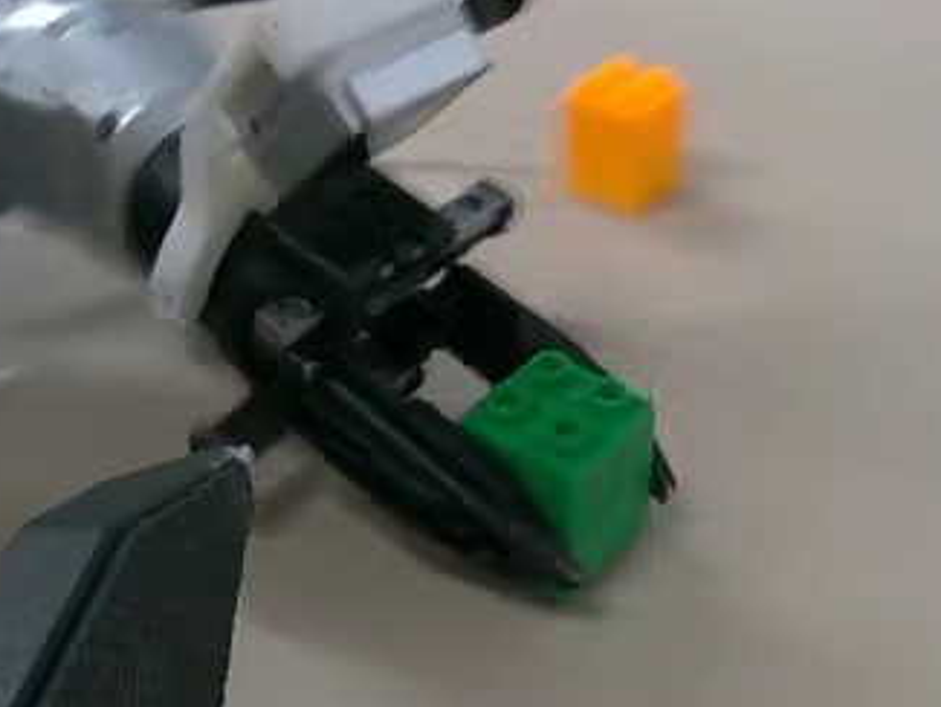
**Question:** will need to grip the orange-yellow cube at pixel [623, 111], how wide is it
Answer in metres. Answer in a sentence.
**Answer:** The real-world width of the orange-yellow cube at pixel [623, 111] is close to 0.038 metres.

